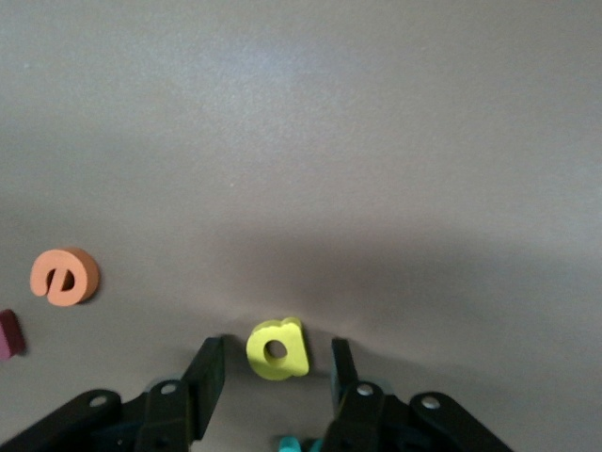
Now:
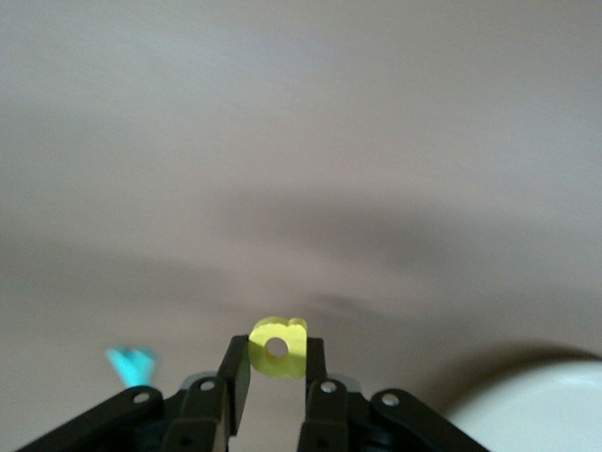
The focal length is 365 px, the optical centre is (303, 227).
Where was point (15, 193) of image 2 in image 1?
[188, 218]
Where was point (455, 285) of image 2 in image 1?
out of view
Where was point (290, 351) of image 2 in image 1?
moved
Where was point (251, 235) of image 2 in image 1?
[522, 294]
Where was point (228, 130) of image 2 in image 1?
[509, 140]
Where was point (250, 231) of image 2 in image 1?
[522, 287]
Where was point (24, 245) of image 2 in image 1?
[189, 291]
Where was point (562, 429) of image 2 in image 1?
out of view
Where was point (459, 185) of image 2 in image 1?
out of view
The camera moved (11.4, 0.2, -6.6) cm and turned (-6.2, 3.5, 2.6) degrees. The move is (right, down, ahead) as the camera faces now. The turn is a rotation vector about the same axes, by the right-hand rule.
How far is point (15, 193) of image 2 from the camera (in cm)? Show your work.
In image 1: (188, 218)
Lens distortion: small
Without the rotation = (188, 218) rotated by (6.2, -3.5, -2.6) degrees = (161, 184)
Disparity in x = 161 - 15 = 146 px
Pixels from centre = 161 - 303 = -142 px
Depth = (focal length * move right - pixels from centre * move ahead) / disparity = (365 * 11.4 - (-142) * (-6.6)) / 146 = (4161 - 937.2) / 146 = 3223.8 / 146 = 22.1 cm
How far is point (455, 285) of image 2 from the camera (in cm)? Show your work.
In image 1: out of view, so can't triangulate
Depth by eye ~ 23.0 cm
